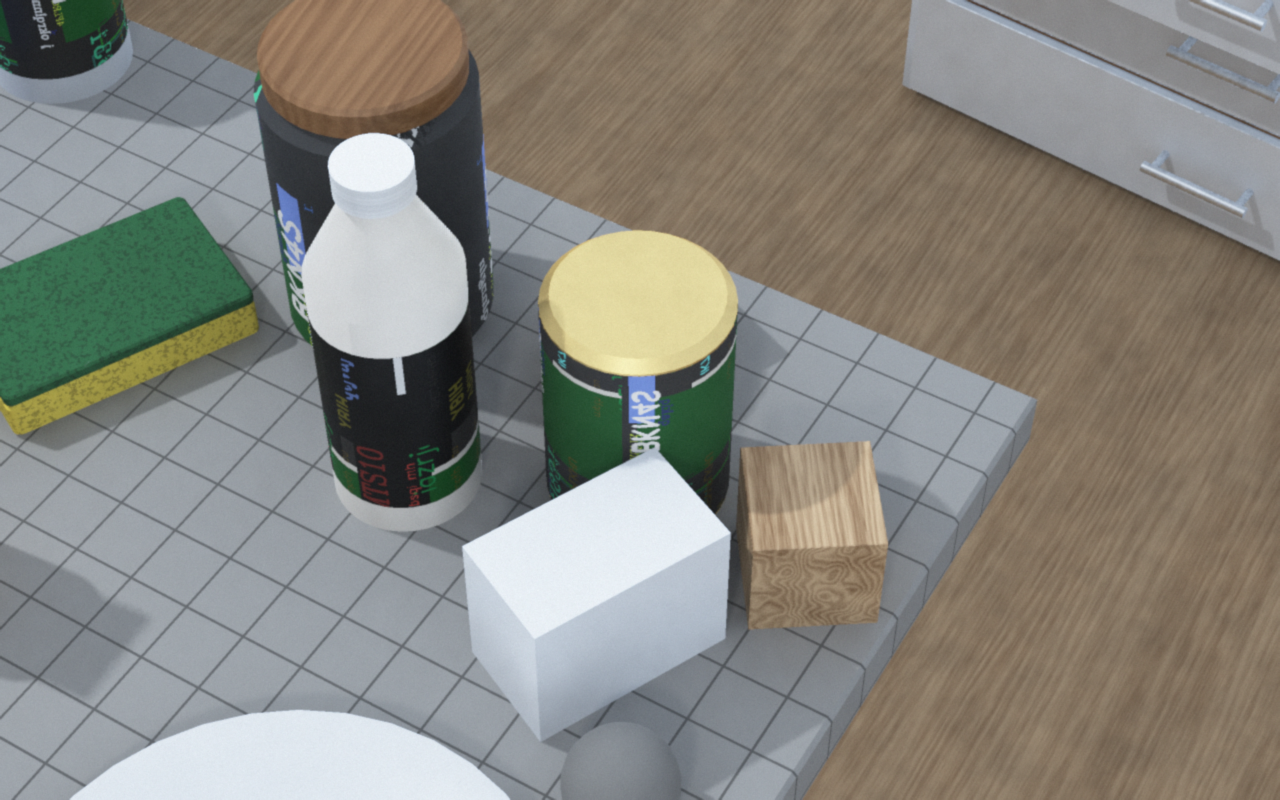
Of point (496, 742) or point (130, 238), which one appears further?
point (130, 238)

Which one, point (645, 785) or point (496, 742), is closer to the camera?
point (645, 785)

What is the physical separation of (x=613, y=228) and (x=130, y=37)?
268 mm

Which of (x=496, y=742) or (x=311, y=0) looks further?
(x=311, y=0)

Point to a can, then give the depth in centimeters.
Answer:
[638,360], 80.3 centimeters

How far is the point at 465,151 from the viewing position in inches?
34.59

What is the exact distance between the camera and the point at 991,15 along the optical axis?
2.247 meters

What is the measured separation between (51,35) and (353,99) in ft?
0.835

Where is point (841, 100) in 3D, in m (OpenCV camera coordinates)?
(0.214, -0.319, 2.378)

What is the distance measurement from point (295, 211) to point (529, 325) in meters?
0.126

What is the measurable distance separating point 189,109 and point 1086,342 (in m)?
1.267

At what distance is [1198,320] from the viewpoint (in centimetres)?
216.5

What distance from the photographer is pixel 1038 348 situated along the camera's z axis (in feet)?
7.024

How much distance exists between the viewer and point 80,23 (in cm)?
103.2

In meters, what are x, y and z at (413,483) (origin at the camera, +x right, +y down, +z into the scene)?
(-0.088, 0.032, 0.868)

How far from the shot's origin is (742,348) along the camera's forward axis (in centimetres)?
95.6

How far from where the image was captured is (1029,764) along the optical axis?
6.015ft

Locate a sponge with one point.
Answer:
(114,312)

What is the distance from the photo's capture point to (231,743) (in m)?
0.807
